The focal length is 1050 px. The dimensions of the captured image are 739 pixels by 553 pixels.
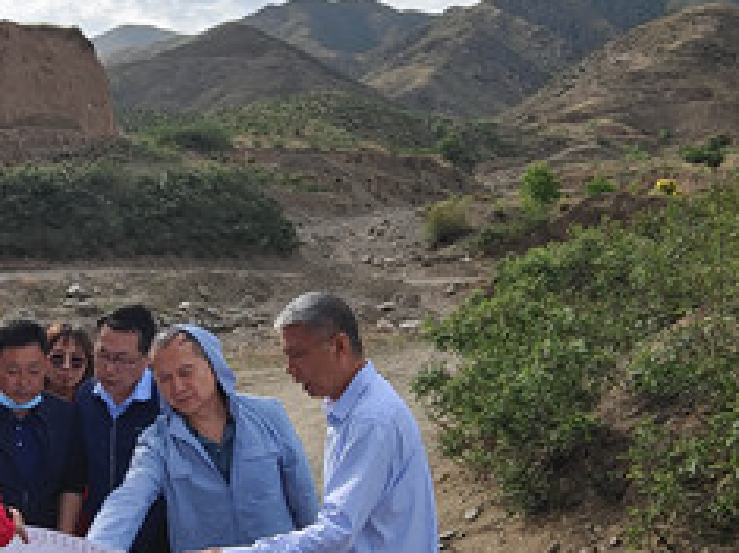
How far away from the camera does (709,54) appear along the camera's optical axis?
6610 centimetres

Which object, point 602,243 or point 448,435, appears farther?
point 602,243

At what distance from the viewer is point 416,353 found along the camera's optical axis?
50.0ft

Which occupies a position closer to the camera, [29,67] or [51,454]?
[51,454]

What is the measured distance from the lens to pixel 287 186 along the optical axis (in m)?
33.8

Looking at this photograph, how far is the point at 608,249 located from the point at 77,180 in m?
19.2

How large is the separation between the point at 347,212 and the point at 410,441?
31.4 metres

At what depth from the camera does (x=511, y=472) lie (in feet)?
24.3

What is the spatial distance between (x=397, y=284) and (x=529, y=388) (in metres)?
14.9

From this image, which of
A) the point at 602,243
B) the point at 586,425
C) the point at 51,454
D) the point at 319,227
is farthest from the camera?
the point at 319,227

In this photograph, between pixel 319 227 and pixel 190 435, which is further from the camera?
pixel 319 227

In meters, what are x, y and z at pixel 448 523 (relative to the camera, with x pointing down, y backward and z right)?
(1.79, -7.75, 0.54)

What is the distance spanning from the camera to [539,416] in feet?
24.2

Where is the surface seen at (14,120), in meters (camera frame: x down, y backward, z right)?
(-5.07, -32.70, -11.53)

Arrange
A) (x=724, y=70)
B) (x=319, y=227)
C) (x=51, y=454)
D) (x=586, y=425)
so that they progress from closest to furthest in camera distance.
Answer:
(x=51, y=454) → (x=586, y=425) → (x=319, y=227) → (x=724, y=70)

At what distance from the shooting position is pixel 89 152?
3188cm

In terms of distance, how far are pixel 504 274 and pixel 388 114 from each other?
4997cm

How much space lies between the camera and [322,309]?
2.78 metres

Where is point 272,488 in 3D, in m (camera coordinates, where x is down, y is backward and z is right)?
(0.62, -3.06, -0.29)

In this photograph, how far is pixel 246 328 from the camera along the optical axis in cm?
1847

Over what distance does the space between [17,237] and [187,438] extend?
2130 cm

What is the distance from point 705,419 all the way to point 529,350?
5.08 feet

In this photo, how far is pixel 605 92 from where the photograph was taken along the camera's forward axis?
216 ft
